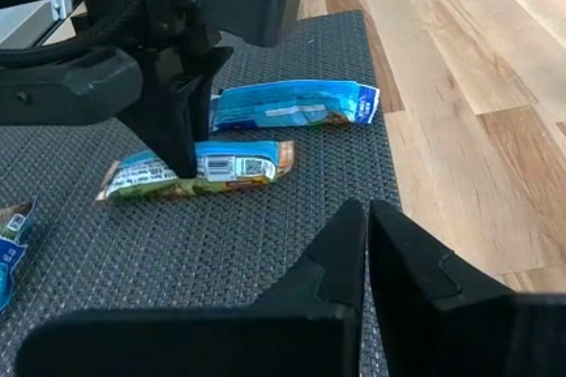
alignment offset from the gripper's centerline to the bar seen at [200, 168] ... left: 8.8 cm; down: 5.2 cm
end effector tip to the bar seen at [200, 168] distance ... 18.0 cm
